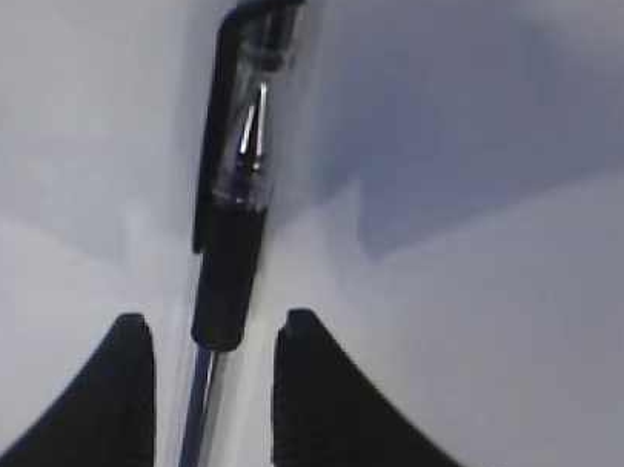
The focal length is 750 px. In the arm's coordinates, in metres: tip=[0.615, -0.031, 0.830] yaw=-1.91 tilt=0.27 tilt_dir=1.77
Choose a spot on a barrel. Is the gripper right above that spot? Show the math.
Barrel: pixel (209, 324)
Where the gripper would land: (229, 261)
Offset right in the image ≈ -0.003 m
Offset up in the image ≈ -0.015 m
Image right, in the arm's axes = (cos(yaw), sin(yaw)) = (cos(-1.91), sin(-1.91)) = (-0.333, -0.943)
Image up, in the arm's axes = (-sin(yaw), cos(yaw)) = (0.943, -0.333)
Move = offset right * image right + offset up * image up = -0.003 * (-0.333, -0.943) + (-0.015) * (0.943, -0.333) = (-0.013, 0.008) m
New position = tip + move = (0.615, -0.031) + (-0.013, 0.008) = (0.602, -0.023) m
Length of the move = sqrt((-0.013)^2 + 0.008^2) = 0.015 m
Lined up (within 0.02 m)? 0.015 < 0.02, so yes
